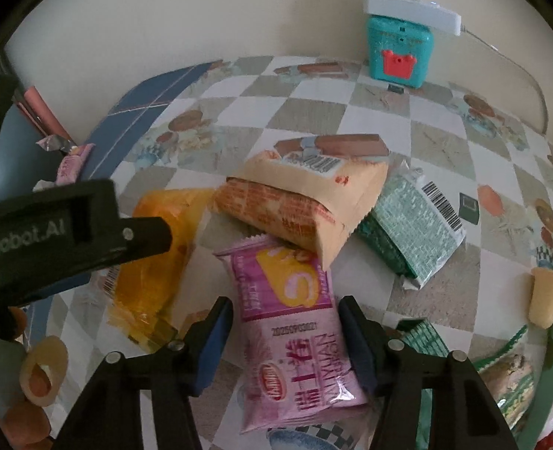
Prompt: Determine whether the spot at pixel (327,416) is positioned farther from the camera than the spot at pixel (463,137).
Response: no

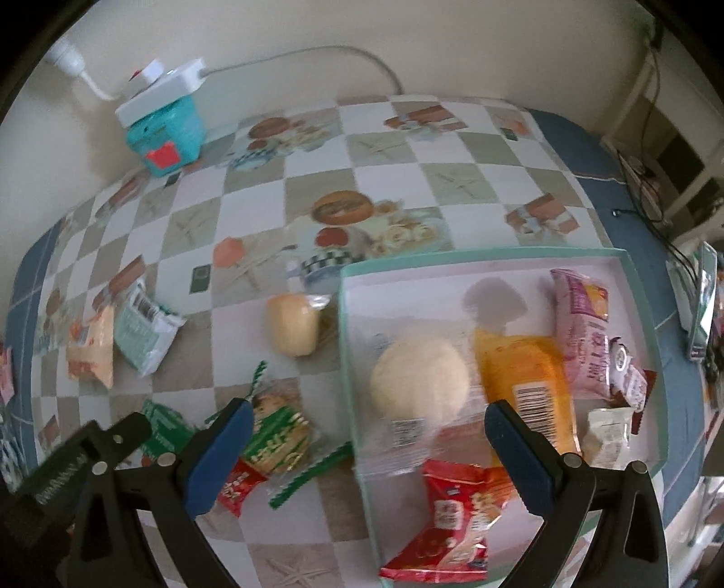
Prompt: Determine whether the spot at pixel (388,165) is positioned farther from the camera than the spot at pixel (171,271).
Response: yes

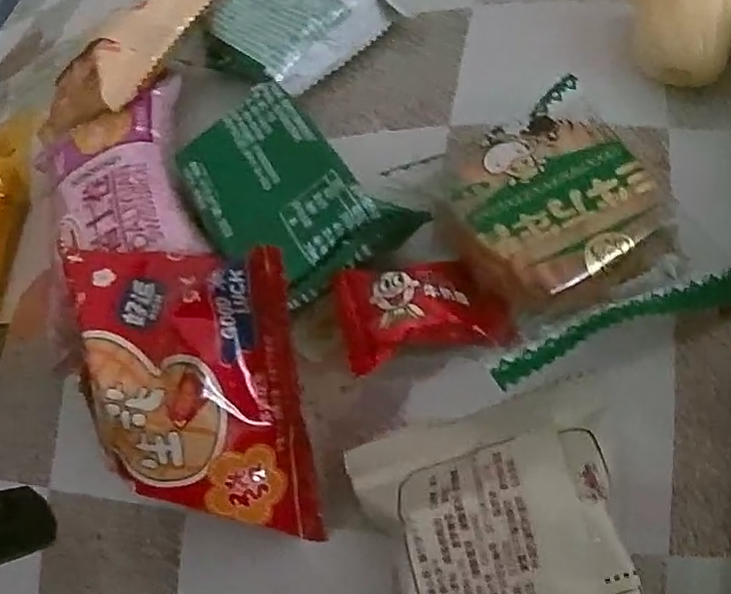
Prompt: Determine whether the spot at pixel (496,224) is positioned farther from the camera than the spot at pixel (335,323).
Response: no

